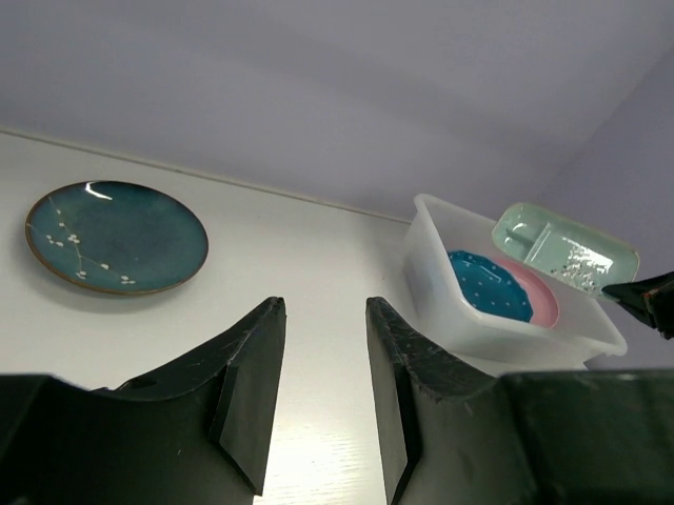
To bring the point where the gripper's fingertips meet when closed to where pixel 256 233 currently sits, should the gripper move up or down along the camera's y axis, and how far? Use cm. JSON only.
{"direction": "up", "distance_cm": 5.9}

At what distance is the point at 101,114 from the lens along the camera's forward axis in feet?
2.146

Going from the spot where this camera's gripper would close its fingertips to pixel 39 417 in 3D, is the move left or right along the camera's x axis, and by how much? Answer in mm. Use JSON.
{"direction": "left", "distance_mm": 19}

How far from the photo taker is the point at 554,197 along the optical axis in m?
1.006

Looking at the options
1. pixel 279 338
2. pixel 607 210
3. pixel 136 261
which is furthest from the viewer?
pixel 607 210

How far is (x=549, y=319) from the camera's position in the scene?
85.1 centimetres

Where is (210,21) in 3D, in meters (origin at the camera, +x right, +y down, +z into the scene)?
(-0.190, -0.348, 0.598)

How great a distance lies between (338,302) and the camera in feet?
2.179

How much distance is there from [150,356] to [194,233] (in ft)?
0.671

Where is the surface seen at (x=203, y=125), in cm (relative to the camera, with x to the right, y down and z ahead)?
(-23.6, -23.1, 71.2)

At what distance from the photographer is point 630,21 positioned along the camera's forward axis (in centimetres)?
75.6

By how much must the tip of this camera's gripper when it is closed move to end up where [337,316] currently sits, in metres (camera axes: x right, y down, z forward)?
(0.002, 0.073, 0.493)

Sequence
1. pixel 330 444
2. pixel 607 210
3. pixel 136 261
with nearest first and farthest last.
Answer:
1. pixel 330 444
2. pixel 136 261
3. pixel 607 210

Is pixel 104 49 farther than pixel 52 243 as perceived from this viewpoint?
Yes

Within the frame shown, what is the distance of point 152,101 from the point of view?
2.165ft

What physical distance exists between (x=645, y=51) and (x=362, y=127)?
0.584 metres

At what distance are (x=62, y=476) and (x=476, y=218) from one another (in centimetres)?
86.9

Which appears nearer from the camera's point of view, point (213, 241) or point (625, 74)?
point (213, 241)

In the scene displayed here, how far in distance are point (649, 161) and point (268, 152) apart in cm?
76.5

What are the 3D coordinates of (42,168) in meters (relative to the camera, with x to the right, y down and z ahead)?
(-0.429, -0.130, 0.588)

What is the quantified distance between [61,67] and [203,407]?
723 millimetres

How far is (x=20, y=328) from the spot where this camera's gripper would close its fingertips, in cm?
42.5

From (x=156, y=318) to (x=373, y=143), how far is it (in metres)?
0.530

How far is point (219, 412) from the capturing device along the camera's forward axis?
73 millimetres

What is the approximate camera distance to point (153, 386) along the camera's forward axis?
69mm

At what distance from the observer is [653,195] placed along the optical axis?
81.2cm
